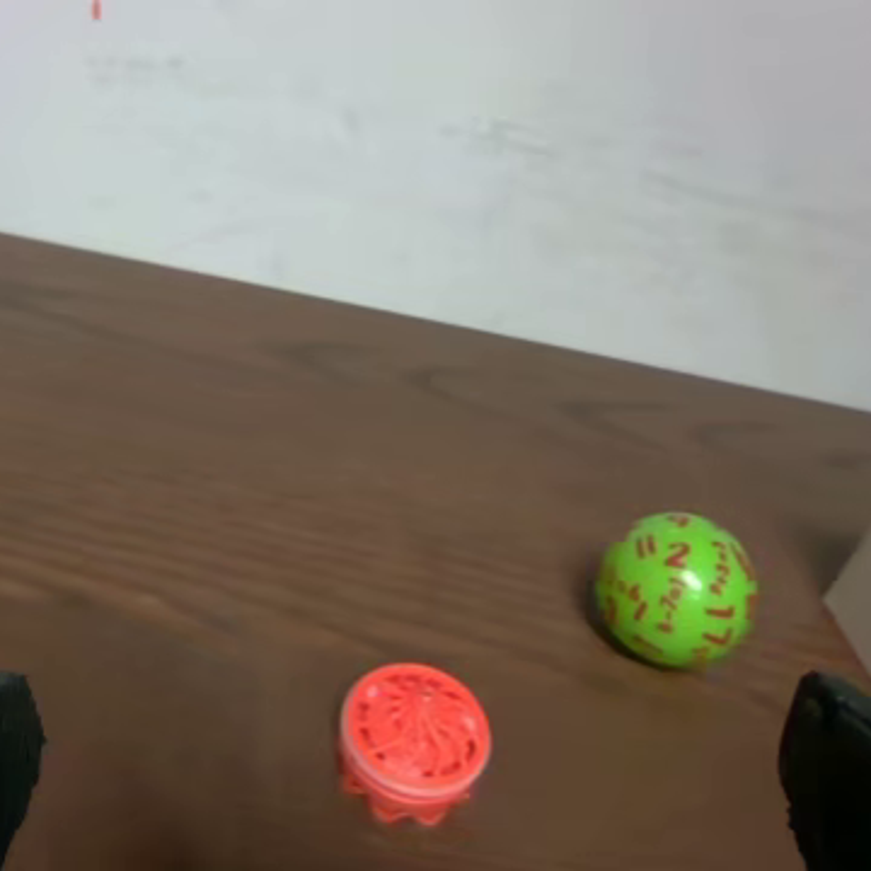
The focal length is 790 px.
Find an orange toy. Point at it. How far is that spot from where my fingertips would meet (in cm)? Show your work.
Where the fingertips would meet: at (390, 715), depth ≈ 9.5 cm
Orange toy: at (410, 722), depth ≈ 26.8 cm
Forward = object depth - fingertip depth = 26.8 - 9.5 = 17.3 cm
Right of the fingertips ≈ 0.5 cm
Down from the fingertips ≈ 6.3 cm
Total distance = √(forward² + right² + down²) = √(17.3² + 0.5² + 6.3²) = 18.4 cm
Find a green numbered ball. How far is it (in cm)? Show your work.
Position in the image: (673, 581)
Edge pixels: (598, 590), (756, 590)
Size in the image = 756 - 598 = 158 px
True size ≈ 6.3 cm
Distance from the camera = focal length · true size / size in the image = 790 · 6.3 / 158 = 31.5 cm
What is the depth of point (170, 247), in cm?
57.1
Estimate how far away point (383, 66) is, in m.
0.505
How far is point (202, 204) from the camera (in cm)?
55.3
